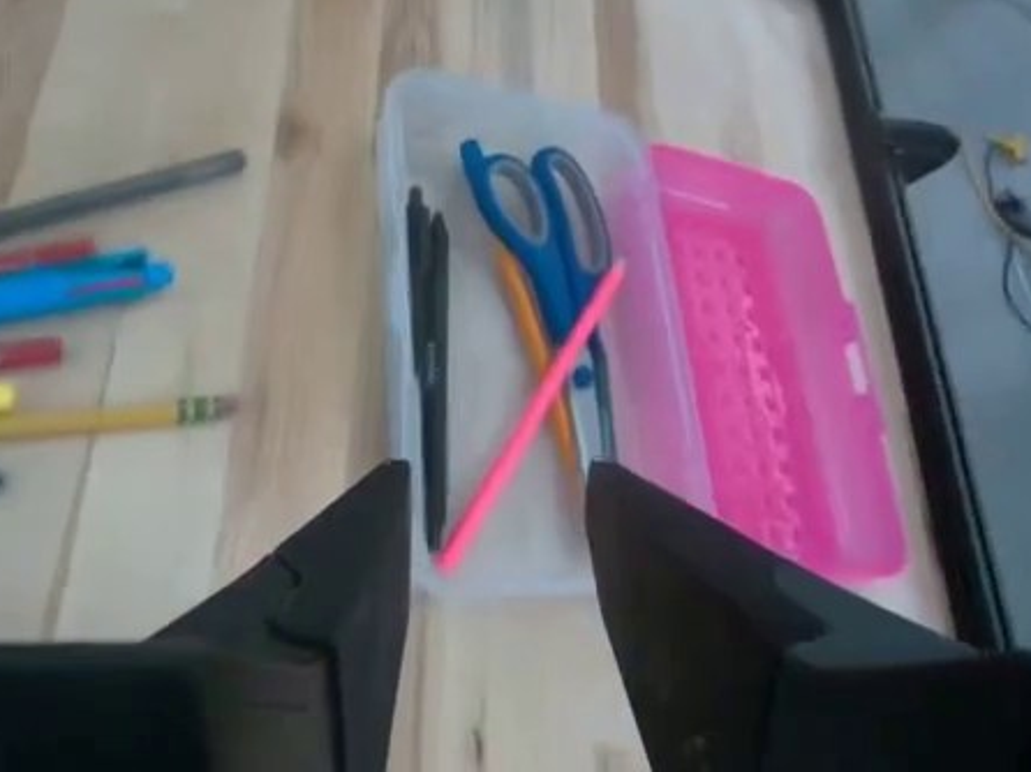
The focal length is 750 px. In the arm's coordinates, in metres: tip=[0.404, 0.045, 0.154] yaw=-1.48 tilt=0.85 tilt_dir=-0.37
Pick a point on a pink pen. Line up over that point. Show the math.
Pink pen: at (532, 421)
Going straight down, the gripper lands at: (235, 584)
Error right in the image: about 0.109 m
Error up in the image: about 0.066 m
Image right, in the arm's axes = (cos(yaw), sin(yaw)) = (cos(-1.48), sin(-1.48)) = (0.091, -0.996)
Image up, in the arm's axes = (-sin(yaw), cos(yaw)) = (0.996, 0.091)
Move = error right * image right + error up * image up = 0.109 * (0.091, -0.996) + 0.066 * (0.996, 0.091) = (0.076, -0.103) m
New position = tip + move = (0.404, 0.045) + (0.076, -0.103) = (0.480, -0.058) m
Length of the move = sqrt(0.076^2 + (-0.103)^2) = 0.128 m
Lined up already (within 0.02 m)? 0.128 >= 0.02, so no
